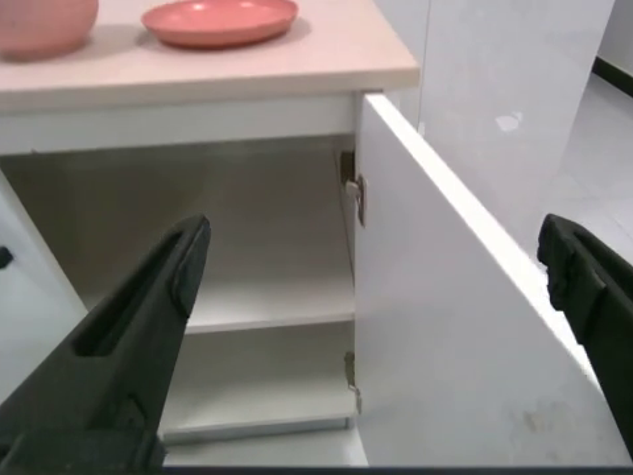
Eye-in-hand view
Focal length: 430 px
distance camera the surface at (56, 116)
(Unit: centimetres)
Close to 39.4 centimetres.
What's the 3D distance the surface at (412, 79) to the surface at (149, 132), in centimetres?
Around 24.2 centimetres, point to point.
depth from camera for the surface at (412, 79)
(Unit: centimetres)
Approximately 36.5 centimetres.
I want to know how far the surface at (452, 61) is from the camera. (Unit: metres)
That's 0.971 metres.
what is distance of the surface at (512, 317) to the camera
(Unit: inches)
7.9 inches, roughly.
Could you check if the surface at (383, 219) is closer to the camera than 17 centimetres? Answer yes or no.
No.
